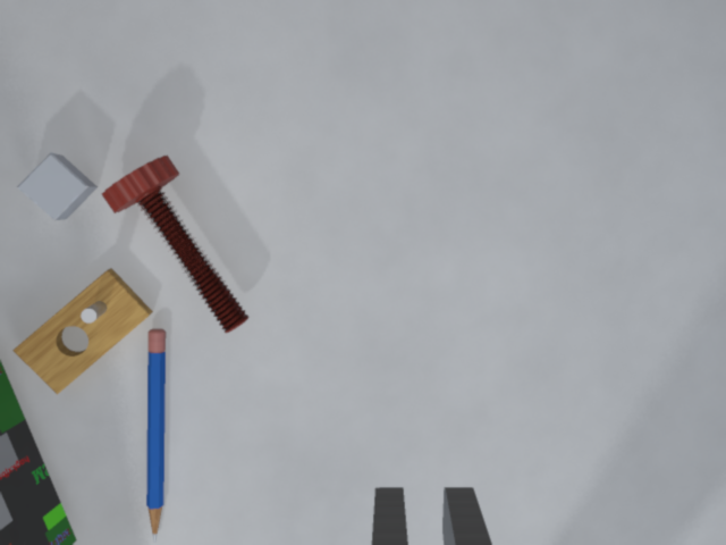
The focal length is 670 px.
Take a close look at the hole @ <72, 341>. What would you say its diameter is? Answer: 1.6 cm
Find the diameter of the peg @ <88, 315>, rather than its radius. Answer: 0.7 cm
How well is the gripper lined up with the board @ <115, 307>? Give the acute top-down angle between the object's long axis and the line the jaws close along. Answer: 40°
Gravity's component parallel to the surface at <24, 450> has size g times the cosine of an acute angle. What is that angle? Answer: 28°
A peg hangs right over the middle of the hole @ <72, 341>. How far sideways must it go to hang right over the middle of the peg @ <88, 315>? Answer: 2.3 cm
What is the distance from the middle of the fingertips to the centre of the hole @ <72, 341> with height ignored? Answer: 12.4 cm
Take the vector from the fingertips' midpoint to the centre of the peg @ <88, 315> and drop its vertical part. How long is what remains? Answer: 10.8 cm
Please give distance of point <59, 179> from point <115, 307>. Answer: 7.0 cm
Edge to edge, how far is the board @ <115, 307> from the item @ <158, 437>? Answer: 0.6 cm
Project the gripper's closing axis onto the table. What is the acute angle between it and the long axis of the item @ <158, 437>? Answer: 87°
